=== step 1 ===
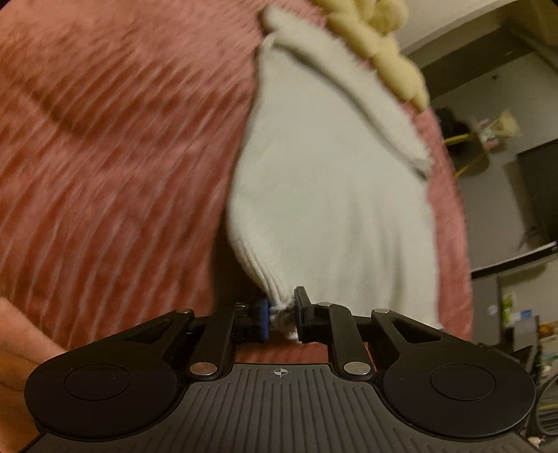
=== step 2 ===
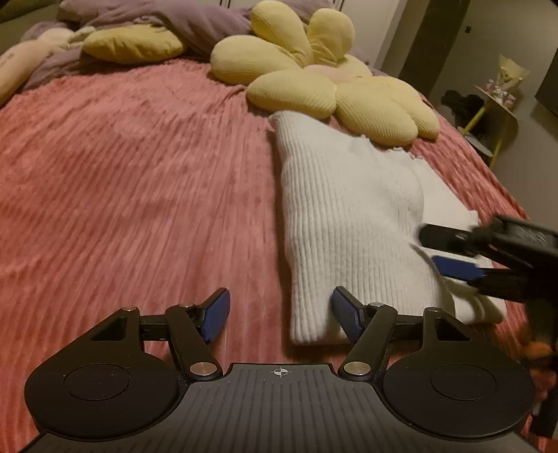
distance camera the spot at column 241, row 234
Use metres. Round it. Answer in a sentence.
From the lens, the spot at column 241, row 234 is about 0.22 m away.
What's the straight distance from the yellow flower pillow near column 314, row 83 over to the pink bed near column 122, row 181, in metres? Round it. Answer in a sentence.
The pink bed near column 122, row 181 lies at a distance from the yellow flower pillow near column 314, row 83 of about 0.34 m.
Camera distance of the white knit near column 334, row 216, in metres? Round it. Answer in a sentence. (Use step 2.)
The white knit near column 334, row 216 has a depth from the camera of 0.18 m.
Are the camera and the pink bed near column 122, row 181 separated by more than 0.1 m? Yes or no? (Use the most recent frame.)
yes
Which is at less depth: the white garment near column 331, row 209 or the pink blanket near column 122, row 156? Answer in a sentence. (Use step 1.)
Checking the white garment near column 331, row 209 against the pink blanket near column 122, row 156, the one with less depth is the pink blanket.
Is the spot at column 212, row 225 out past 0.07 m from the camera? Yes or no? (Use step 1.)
yes
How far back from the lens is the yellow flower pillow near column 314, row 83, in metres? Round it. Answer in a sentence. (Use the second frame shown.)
The yellow flower pillow near column 314, row 83 is at a depth of 0.39 m.
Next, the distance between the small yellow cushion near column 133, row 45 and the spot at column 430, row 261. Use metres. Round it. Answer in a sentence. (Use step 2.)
The spot at column 430, row 261 lies at a distance from the small yellow cushion near column 133, row 45 of about 0.71 m.
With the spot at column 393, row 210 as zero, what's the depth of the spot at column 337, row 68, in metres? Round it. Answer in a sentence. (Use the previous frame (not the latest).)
The distance from the camera to the spot at column 337, row 68 minus the distance to the spot at column 393, row 210 comes out to 0.05 m.
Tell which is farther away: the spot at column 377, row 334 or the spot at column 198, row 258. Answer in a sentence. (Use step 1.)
Between the spot at column 377, row 334 and the spot at column 198, row 258, the greater distance from the camera belongs to the spot at column 198, row 258.
